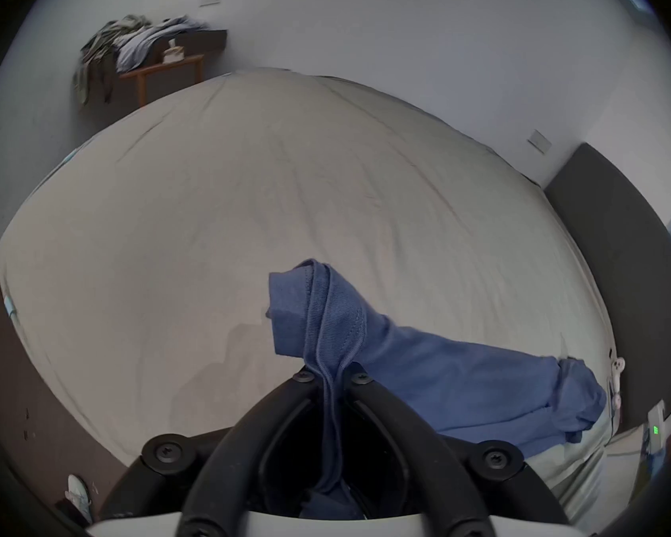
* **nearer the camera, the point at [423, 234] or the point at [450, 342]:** The point at [450, 342]
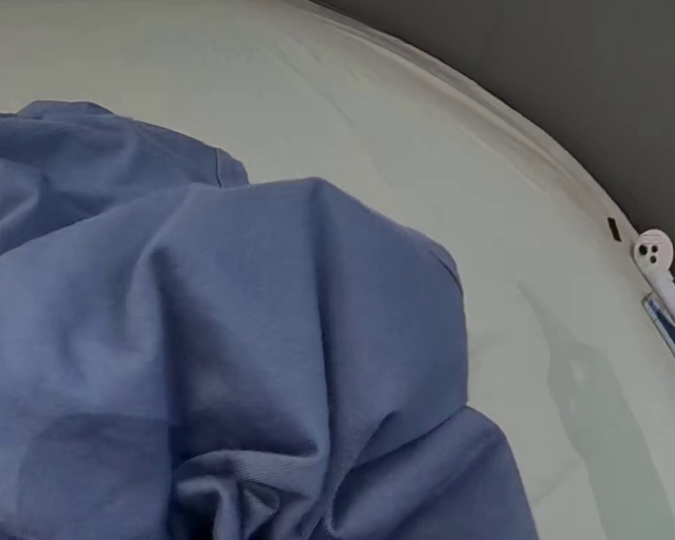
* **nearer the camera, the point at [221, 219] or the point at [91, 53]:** The point at [221, 219]
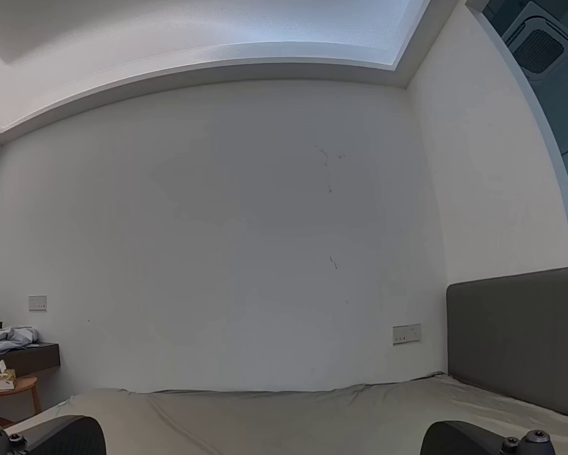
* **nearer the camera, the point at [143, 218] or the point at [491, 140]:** The point at [491, 140]
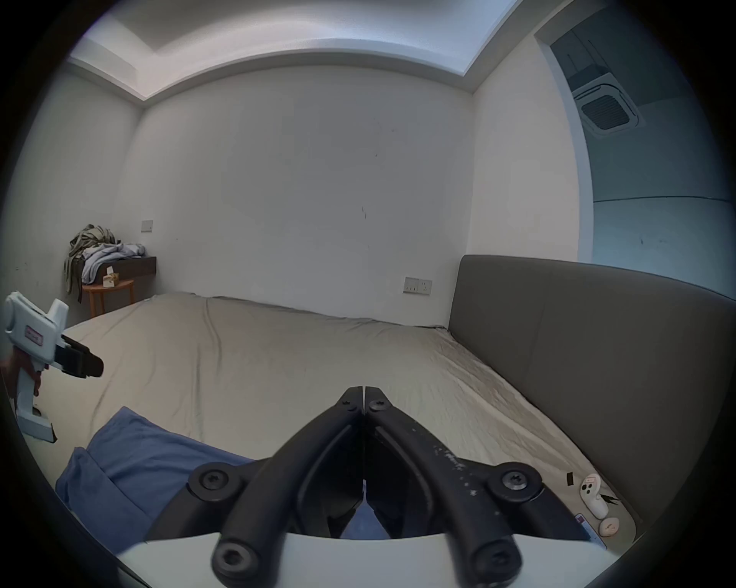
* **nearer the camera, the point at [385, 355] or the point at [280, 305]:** The point at [385, 355]
